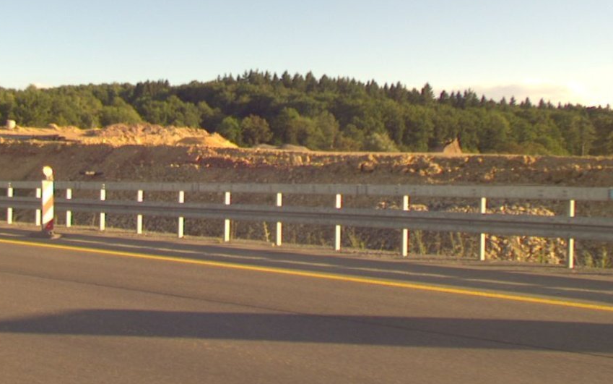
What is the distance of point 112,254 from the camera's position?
1237 centimetres

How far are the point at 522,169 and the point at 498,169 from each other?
767mm

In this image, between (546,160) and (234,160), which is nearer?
(546,160)

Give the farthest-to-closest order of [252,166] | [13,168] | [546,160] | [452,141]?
[452,141], [13,168], [252,166], [546,160]

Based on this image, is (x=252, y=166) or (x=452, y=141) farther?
(x=452, y=141)

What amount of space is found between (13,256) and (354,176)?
1159 centimetres

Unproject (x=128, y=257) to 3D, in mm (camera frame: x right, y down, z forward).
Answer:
(-2991, 1062, 11857)

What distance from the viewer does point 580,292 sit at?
28.2ft

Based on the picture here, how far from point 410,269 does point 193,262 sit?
3292 mm

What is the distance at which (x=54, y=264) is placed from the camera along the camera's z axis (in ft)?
35.3

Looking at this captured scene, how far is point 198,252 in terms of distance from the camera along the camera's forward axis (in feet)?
41.4

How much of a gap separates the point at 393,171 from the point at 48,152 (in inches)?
697

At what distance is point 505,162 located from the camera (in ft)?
66.8

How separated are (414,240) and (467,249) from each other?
1251 millimetres

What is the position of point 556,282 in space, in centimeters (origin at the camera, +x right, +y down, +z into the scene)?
(311, 110, 967)

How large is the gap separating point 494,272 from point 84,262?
6045 mm

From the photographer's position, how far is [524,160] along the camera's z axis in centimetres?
1996

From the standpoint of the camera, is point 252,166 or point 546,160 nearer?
point 546,160

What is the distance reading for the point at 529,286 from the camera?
9.28 metres

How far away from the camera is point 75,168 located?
2876 cm

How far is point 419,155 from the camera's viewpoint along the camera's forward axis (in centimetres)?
2477

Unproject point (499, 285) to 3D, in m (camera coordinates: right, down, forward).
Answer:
(2.30, 1.09, 9.20)

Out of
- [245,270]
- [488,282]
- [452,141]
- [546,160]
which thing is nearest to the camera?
[488,282]
